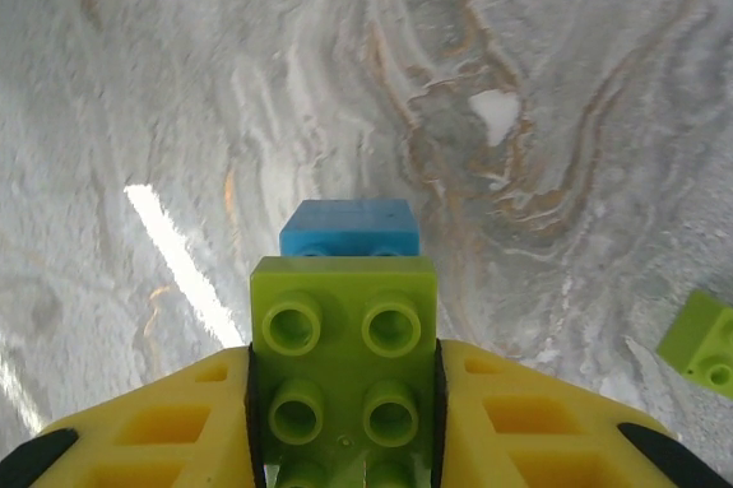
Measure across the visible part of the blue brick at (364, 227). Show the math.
Physical size ≈ 3.1 cm
Opposite edges: (283, 227), (418, 227)
Size in pixels = 418 − 283 = 135 px
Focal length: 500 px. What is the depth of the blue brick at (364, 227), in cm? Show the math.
Depth = focal length × physical size ÷ size in pixels = 500 × 3.1 ÷ 135 = 11.5 cm
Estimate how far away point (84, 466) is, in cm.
5.7
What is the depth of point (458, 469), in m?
0.062
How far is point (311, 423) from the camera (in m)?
0.084
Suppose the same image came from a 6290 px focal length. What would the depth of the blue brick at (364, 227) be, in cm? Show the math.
Depth = focal length × physical size ÷ size in pixels = 6290 × 3.1 ÷ 135 = 144.4 cm
